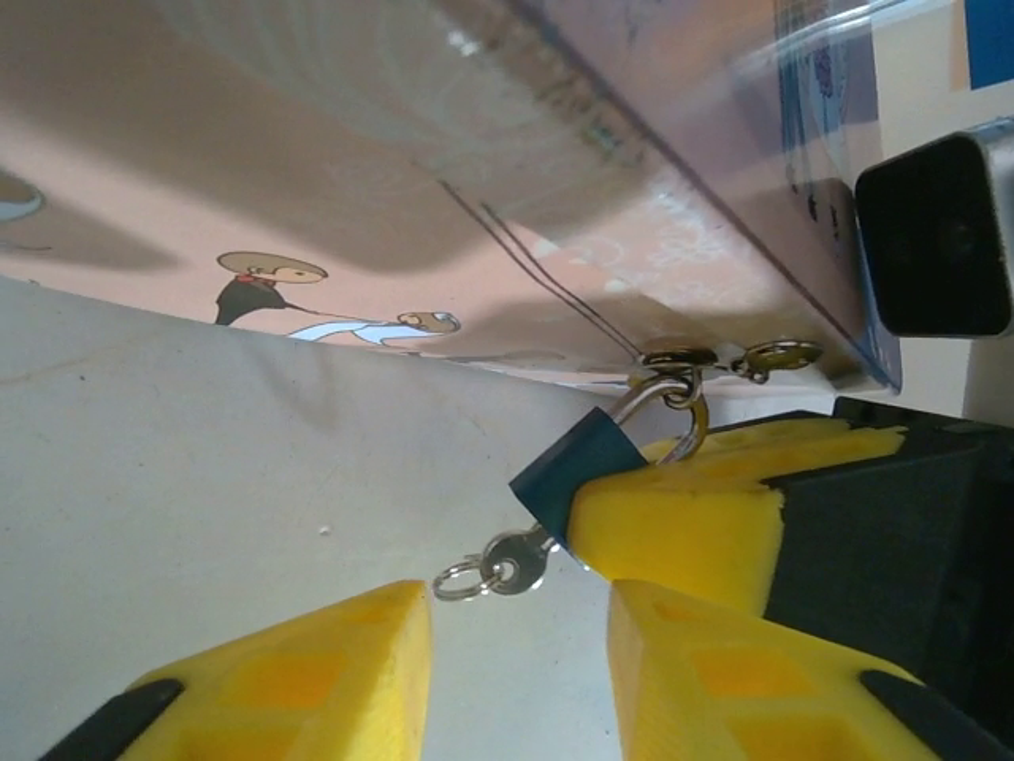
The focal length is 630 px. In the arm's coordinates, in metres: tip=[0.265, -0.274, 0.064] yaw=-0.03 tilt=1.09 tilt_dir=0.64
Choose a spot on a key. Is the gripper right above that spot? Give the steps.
Key: at (514, 558)
Where the gripper would land: (313, 580)
Error right in the image ≈ 0.029 m
Error up in the image ≈ 0.002 m
Image right, in the arm's axes = (cos(yaw), sin(yaw)) = (cos(-0.03), sin(-0.03)) = (1.000, -0.030)
Image up, in the arm's axes = (-sin(yaw), cos(yaw)) = (0.030, 1.000)
Move = error right · image right + error up · image up = 0.029 · (1.000, -0.030) + 0.002 · (0.030, 1.000) = (0.029, 0.001) m
New position = tip + move = (0.265, -0.274) + (0.029, 0.001) = (0.294, -0.273) m
Length of the move = √(0.029² + 0.001²) = 0.029 m
Lined up (within 0.02 m)? 0.029 ≥ 0.02, so no
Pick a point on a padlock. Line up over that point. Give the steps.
Padlock: at (579, 468)
Where the gripper would land: (313, 580)
Error right in the image ≈ 0.032 m
Error up in the image ≈ 0.021 m
Image right, in the arm's axes = (cos(yaw), sin(yaw)) = (cos(-0.03), sin(-0.03)) = (1.000, -0.030)
Image up, in the arm's axes = (-sin(yaw), cos(yaw)) = (0.030, 1.000)
Move = error right · image right + error up · image up = 0.032 · (1.000, -0.030) + 0.021 · (0.030, 1.000) = (0.033, 0.020) m
New position = tip + move = (0.265, -0.274) + (0.033, 0.020) = (0.298, -0.254) m
Length of the move = √(0.033² + 0.020²) = 0.039 m
Lined up already (within 0.02 m)? 0.039 ≥ 0.02, so no
